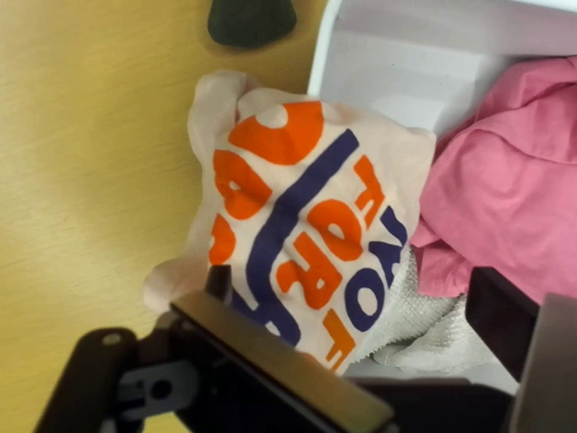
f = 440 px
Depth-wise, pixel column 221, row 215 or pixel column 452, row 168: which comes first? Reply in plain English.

Measured from the camera, the closer of pixel column 221, row 215 and pixel column 452, row 168 is pixel column 221, row 215.

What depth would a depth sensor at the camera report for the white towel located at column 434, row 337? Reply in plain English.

The range from the camera to the white towel located at column 434, row 337 is 15.2 inches.

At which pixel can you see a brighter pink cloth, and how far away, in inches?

column 542, row 168, 13.4 inches

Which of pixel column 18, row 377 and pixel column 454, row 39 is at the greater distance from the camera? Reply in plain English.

Checking pixel column 18, row 377 against pixel column 454, row 39, the farther from the camera turns out to be pixel column 18, row 377.

